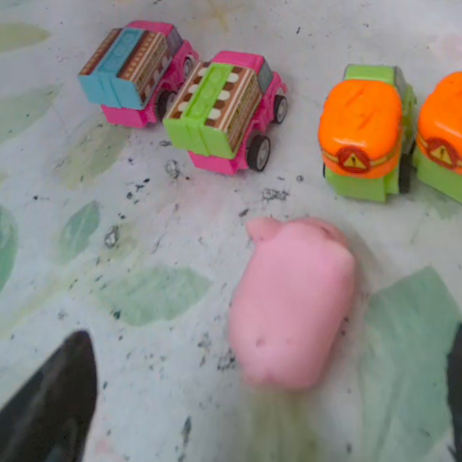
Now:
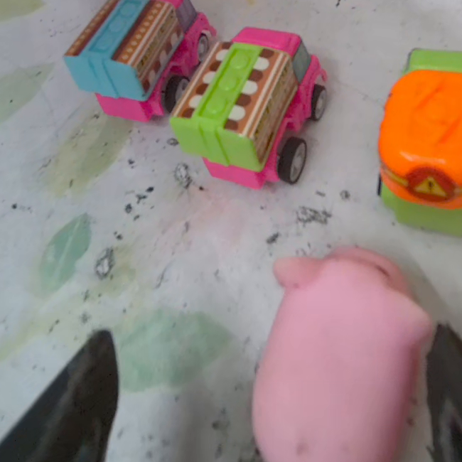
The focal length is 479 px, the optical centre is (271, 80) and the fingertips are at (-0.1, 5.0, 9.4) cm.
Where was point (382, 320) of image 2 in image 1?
[321, 259]
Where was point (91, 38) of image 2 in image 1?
[99, 60]
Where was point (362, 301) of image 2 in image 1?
[307, 246]
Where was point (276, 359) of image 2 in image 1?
[245, 288]
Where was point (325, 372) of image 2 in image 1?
[275, 288]
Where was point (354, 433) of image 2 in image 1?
[296, 331]
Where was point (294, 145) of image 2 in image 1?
[260, 141]
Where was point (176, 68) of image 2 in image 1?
[166, 85]
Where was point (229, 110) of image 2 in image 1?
[209, 112]
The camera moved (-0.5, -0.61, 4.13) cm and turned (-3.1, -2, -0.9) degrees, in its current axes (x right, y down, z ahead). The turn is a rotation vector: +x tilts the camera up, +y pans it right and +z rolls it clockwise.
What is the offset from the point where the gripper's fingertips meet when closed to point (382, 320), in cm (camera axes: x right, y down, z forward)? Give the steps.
Match in image 1: (321, 259)
Lens distortion: small
With the camera's turn undone = (321, 259) rotated by (3.1, 2, 0.9) degrees = (334, 232)
Shift in y = 232 − 320 = -88 px
Pixels from centre = 232 − 80 = 152 px
Depth = (focal length × move down − pixels from centre × move ahead) / shift = (479 × (-0.61) − 152 × 4.13) / (-88) = (-292.19 − 627.76) / (-88) = -919.95 / (-88) = 10.5 cm
Right of the camera ≈ 2.4 cm
Down from the camera ≈ 4.9 cm
From the fingertips = (right, down, depth) − fingertips = (2.4, 4.9, 10.5) − (-0.1, 5.0, 9.4) = (2.5, -0.1, 1.1) cm
Would the fingertips close on that exact spot? maybe
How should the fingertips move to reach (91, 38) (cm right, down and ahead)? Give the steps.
Match in image 1: (99, 60)
Lens distortion: small
With the camera's turn undone = (99, 60) rotated by (3.1, 2, 0.9) degrees = (118, 32)
Shift in x = 118 − 91 = 27 px
Pixels from centre = 118 − 271 = -153 px
Depth = (focal length × move right − pixels from centre × move ahead) / shift = (479 × (-0.5) − (-153) × 4.13) / 27 = (-239.5 − (-631.89)) / 27 = 392.39 / 27 = 14.5 cm
Right of the camera = (x − centre x) × depth / focal length = (91 − 271) × 14.5 / 479 = -5.4 cm
Down from the camera = (y − centre y) × depth / focal length = (38 − 80) × 14.5 / 479 = -1.3 cm
From the fingertips = (right, down, depth) − fingertips = (-5.4, -1.3, 14.5) − (-0.1, 5.0, 9.4) = (-5.3, -6.3, 5.1) cm
Would the fingertips close on that exact spot? no
